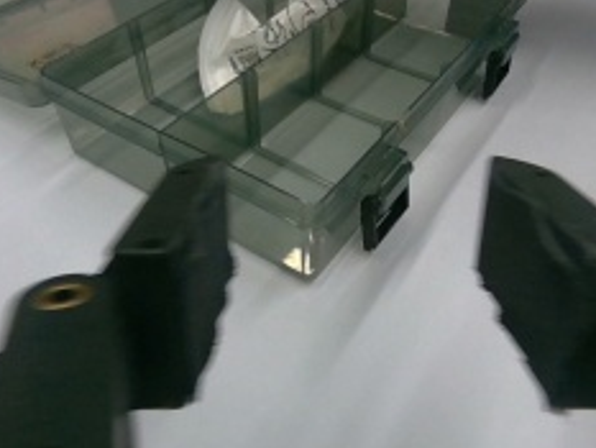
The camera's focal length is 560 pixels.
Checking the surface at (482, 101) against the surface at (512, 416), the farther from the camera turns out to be the surface at (482, 101).
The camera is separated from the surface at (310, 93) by 271 millimetres.
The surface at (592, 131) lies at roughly 260 millimetres from the camera.
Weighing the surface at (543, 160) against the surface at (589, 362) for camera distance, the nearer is the surface at (589, 362).
